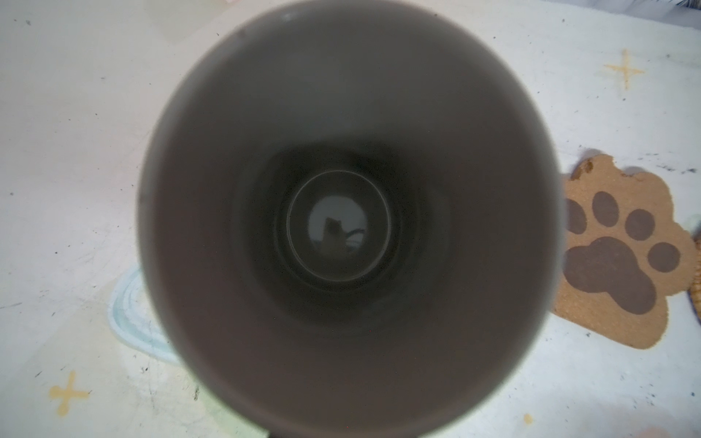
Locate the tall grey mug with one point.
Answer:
(349, 227)

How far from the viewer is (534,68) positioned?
7.95 inches

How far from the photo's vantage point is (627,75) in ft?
0.671

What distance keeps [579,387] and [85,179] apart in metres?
0.368

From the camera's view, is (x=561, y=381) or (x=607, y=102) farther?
(x=607, y=102)

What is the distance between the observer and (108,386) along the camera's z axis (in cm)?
15.6

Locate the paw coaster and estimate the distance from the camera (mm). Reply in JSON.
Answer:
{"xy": [614, 258], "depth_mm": 174}

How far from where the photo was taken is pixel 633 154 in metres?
0.194

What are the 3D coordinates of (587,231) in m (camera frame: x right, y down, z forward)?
(0.177, 0.014, 0.176)

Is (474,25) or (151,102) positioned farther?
(474,25)

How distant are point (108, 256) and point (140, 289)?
0.102 ft

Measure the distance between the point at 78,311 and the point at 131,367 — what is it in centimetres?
5.0

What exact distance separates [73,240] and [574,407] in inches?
14.00

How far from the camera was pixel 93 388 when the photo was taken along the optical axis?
0.156 metres

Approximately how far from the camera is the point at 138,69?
18.9cm

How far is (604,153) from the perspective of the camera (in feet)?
0.633

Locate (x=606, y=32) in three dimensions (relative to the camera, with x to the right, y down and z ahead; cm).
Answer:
(22.7, -14.2, 21.0)

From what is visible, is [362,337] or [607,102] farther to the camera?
[607,102]

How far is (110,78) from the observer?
18.7 cm
